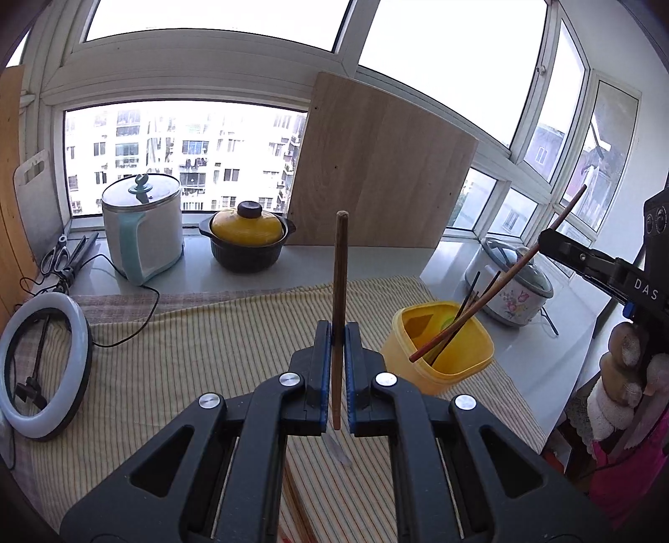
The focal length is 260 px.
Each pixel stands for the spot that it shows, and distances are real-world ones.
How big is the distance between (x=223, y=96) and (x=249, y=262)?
1.155 ft

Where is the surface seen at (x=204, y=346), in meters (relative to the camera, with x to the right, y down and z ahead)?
(-0.193, 0.121, 0.332)

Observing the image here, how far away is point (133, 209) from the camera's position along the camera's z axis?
30.8cm

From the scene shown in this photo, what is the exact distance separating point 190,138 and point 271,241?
31.8cm

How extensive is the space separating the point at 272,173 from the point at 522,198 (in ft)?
4.680

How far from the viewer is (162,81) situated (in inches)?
12.33

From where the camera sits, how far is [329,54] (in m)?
0.414

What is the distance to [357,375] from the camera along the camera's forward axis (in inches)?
3.20

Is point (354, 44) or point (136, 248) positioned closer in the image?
point (136, 248)

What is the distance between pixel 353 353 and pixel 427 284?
61.7 cm

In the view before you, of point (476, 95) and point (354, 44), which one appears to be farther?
point (476, 95)

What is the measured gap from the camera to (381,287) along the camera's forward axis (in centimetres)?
57.5

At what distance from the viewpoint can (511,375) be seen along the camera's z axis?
44.7 centimetres

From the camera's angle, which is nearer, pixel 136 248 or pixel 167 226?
pixel 136 248

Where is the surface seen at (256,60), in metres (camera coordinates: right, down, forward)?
(-0.154, -0.399, 0.371)

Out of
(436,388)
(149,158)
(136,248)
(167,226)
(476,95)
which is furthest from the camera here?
(476,95)

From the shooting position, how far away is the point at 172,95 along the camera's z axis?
0.360 m

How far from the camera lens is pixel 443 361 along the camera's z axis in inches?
14.63

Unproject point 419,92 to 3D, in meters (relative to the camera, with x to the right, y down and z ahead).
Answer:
(0.245, -0.500, 0.598)

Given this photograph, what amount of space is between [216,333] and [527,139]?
1332 mm

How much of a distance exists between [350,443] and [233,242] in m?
0.375

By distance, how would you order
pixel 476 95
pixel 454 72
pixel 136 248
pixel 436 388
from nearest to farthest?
pixel 436 388 → pixel 136 248 → pixel 454 72 → pixel 476 95

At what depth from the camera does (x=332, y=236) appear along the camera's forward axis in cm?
66.4
